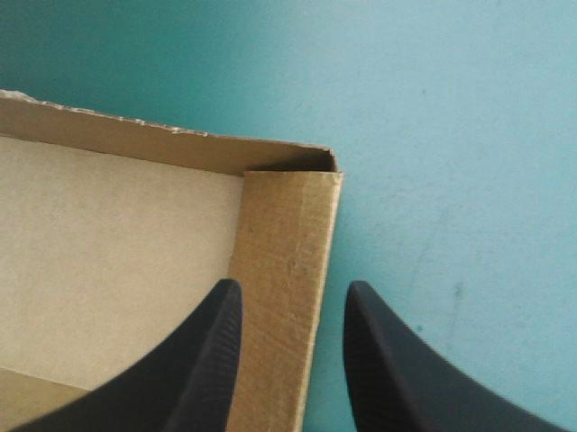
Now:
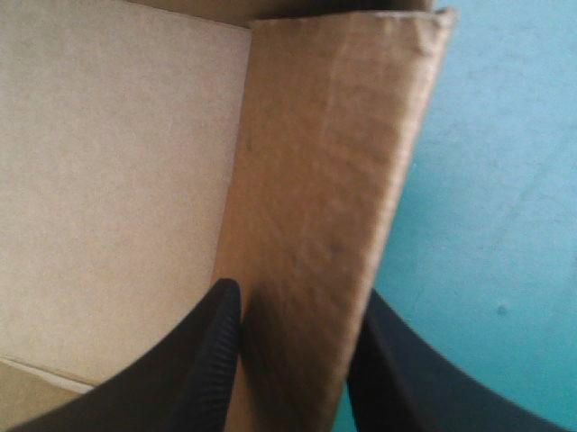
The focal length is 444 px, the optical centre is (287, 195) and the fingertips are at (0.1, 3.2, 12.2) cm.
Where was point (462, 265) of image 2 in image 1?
[393, 302]
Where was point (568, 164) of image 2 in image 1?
[438, 242]
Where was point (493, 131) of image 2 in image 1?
[397, 227]
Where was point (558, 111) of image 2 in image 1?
[427, 215]
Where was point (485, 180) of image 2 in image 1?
[397, 253]
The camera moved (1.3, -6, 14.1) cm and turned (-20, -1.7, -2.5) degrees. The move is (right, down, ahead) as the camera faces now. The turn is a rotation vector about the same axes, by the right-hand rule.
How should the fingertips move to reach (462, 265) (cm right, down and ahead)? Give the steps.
In image 1: (393, 302)
Lens distortion: small
With the camera's turn undone = (393, 302) rotated by (20, 1.7, 2.5) degrees = (403, 150)
Disparity in y = 150 - 265 = -115 px
Pixels from centre = 150 - 195 = -45 px
Depth = (focal length * move down - pixels from centre * move ahead) / disparity = (444 * (-6) - (-45) * 14.1) / (-115) = (-2664 - (-634.5)) / (-115) = -2029.5 / (-115) = 17.6 cm
Right of the camera = (x - centre x) * depth / focal length = (462 - 287) * 17.6 / 444 = 6.9 cm
Down from the camera = (y - centre y) * depth / focal length = (265 - 195) * 17.6 / 444 = 2.8 cm
Offset = (right, down, depth) - fingertips = (6.9, 2.8, 17.6) - (0.1, 3.2, 12.2) = (6.8, -0.4, 5.4) cm
Between the fingers? no
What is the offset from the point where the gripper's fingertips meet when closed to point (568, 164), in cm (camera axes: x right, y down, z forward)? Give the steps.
In image 1: (438, 242)
Lens distortion: small
With the camera's turn undone = (438, 242) rotated by (20, 1.7, 2.5) degrees = (458, 92)
Disparity in x = 458 - 568 = -110 px
Pixels from centre = 458 - 287 = 171 px
Depth = (focal length * move right - pixels from centre * move ahead) / disparity = (444 * 1.3 - 171 * 14.1) / (-110) = (577.2 - 2411.1) / (-110) = -1833.9 / (-110) = 16.7 cm
Right of the camera = (x - centre x) * depth / focal length = (568 - 287) * 16.7 / 444 = 10.6 cm
Down from the camera = (y - centre y) * depth / focal length = (164 - 195) * 16.7 / 444 = -1.2 cm
Offset = (right, down, depth) - fingertips = (10.6, -1.2, 16.7) - (0.1, 3.2, 12.2) = (10.5, -4.4, 4.5) cm
Between the fingers? no
